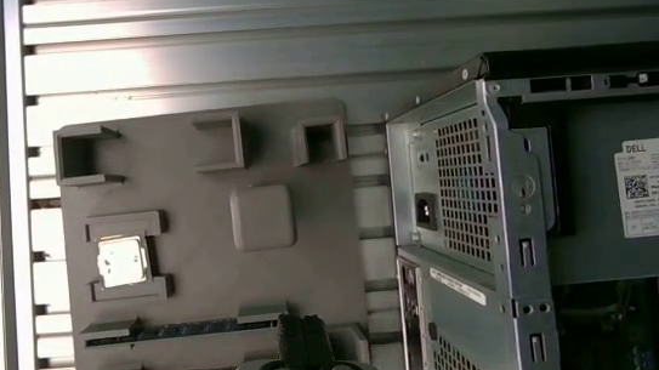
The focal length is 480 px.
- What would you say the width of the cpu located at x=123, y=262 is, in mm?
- 36 mm
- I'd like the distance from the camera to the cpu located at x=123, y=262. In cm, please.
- 34.3 cm
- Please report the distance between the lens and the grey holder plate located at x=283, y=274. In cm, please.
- 35.7 cm
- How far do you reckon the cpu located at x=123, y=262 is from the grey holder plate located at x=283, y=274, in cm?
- 11.6 cm
